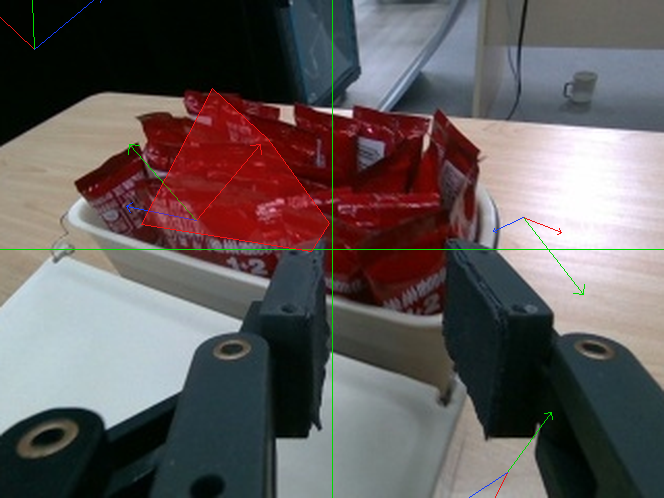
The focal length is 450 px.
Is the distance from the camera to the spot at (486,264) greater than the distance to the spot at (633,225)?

no

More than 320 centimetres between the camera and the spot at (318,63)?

no

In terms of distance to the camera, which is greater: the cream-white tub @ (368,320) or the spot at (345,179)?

the spot at (345,179)

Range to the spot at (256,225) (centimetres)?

13.2 centimetres

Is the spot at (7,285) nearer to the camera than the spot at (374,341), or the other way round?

the spot at (374,341)

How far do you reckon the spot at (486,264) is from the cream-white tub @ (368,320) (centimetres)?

4.5 centimetres

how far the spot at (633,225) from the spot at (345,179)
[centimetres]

26.6 centimetres

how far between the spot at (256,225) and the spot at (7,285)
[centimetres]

34.8 centimetres

